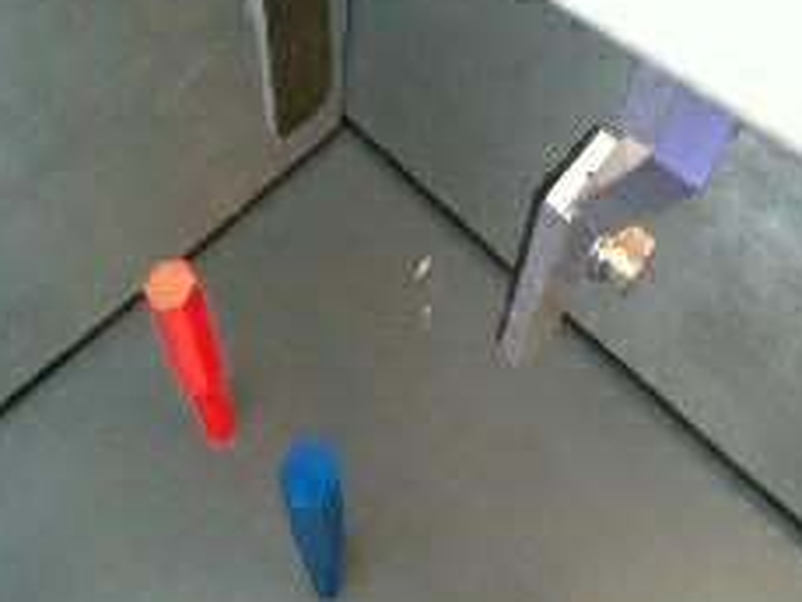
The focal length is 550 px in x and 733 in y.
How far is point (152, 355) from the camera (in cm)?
34.6
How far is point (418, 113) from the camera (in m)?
0.398
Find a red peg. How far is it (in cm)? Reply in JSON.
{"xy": [173, 292], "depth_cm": 24.1}
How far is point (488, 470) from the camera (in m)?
0.311
